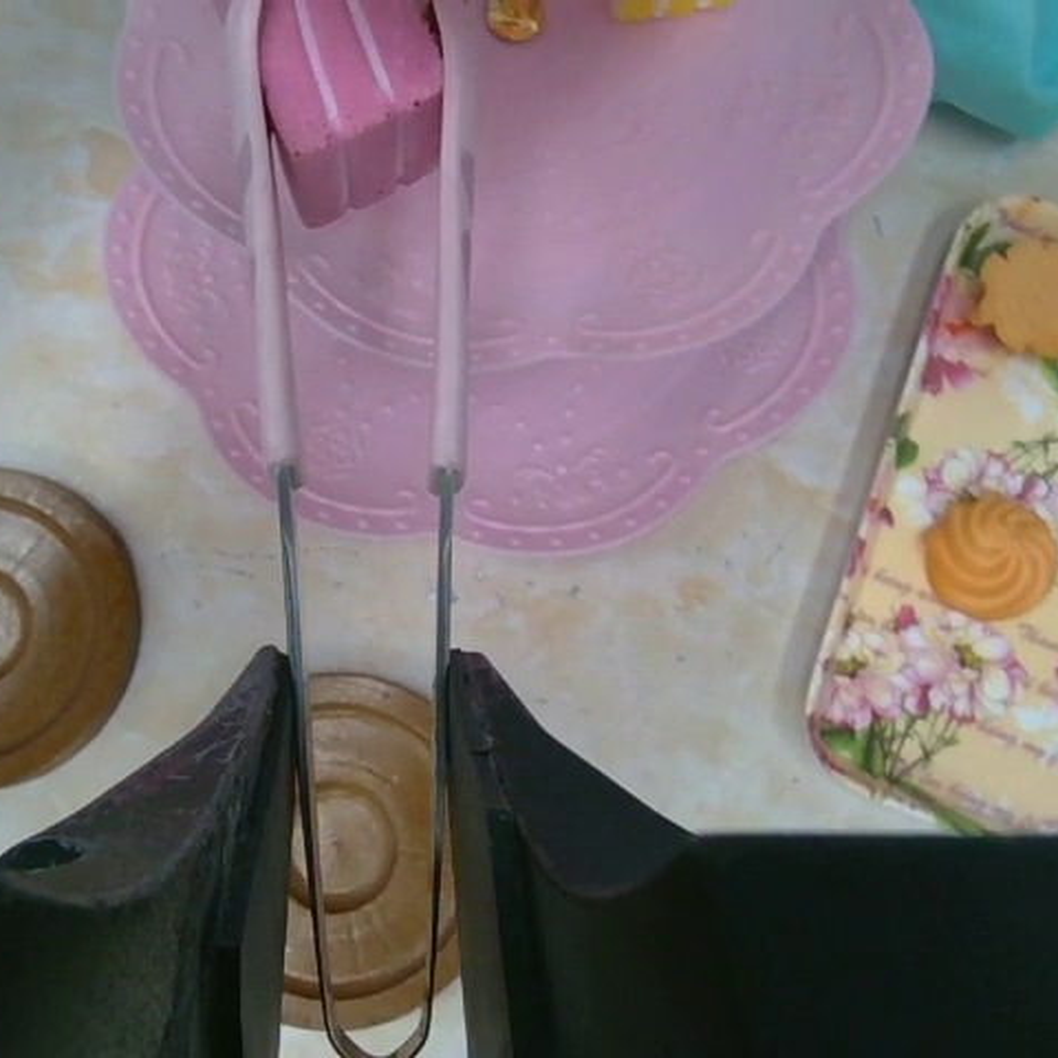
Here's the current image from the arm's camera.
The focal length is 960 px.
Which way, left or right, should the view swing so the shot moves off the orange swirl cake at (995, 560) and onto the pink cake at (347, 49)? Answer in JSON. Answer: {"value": "left"}
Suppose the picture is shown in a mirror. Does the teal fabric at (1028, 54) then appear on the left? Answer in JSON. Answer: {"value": "yes"}
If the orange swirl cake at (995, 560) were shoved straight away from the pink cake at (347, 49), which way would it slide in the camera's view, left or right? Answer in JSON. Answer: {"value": "right"}
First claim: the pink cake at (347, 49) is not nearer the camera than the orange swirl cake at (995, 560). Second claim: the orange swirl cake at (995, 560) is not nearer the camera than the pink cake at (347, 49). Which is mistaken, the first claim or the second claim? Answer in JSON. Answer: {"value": "the first claim"}
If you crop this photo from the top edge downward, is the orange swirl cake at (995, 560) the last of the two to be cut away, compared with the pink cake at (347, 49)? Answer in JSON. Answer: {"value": "yes"}
